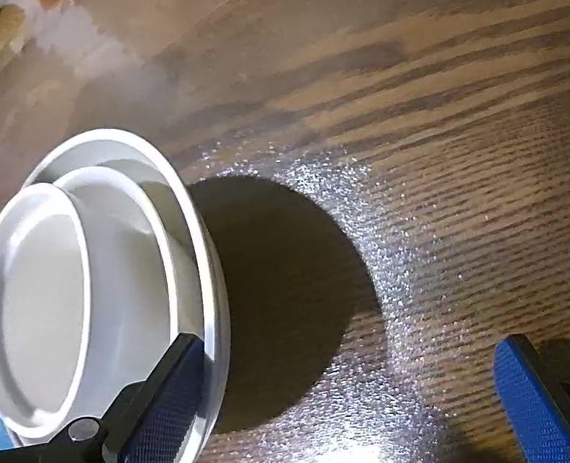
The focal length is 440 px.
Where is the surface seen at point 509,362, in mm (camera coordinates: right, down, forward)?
(57, 35, 101)

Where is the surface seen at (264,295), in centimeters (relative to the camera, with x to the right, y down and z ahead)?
(-0.8, 2.5, 17.3)

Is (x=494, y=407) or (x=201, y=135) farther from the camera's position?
(x=201, y=135)

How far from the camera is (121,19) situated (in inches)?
10.55

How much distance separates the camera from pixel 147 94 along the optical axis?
23.2 cm

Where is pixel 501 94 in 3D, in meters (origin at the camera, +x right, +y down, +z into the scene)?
(0.079, -0.051, 0.144)

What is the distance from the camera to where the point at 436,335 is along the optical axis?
140 mm

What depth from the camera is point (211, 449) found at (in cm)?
17.2

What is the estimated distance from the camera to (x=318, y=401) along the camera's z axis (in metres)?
0.154

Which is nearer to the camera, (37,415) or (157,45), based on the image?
(37,415)

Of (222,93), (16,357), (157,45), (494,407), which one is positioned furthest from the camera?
(157,45)

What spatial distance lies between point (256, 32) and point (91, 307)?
0.154 metres

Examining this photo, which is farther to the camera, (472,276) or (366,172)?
(366,172)

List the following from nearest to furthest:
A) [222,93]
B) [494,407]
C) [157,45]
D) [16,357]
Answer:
[494,407], [16,357], [222,93], [157,45]

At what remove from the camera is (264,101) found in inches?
7.57

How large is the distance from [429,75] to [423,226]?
60 mm

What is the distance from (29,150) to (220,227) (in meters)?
0.201

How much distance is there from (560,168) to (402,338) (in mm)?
81

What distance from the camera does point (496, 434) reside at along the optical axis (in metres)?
0.123

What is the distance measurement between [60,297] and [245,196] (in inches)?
3.41

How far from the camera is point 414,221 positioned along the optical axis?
5.94 inches

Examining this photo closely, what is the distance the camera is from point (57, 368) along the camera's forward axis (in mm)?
142

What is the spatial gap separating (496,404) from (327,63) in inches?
5.91
